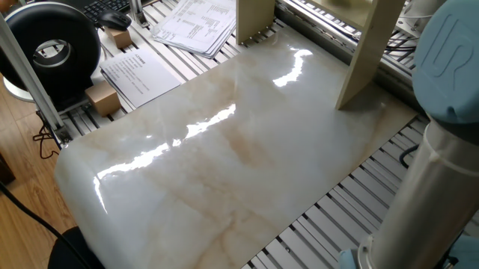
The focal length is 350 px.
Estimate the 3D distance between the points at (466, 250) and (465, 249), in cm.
0.1
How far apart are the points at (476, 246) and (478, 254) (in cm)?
1.2
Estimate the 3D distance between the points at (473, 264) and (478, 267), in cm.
0.8
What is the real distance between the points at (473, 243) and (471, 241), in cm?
0.4
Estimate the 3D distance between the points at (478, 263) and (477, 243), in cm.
3.4
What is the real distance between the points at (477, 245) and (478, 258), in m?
0.022
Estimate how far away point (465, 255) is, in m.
0.541
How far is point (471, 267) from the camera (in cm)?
52.8
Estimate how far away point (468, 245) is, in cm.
55.2
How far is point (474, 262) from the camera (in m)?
0.535
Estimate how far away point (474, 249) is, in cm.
54.9
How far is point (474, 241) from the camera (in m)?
0.558
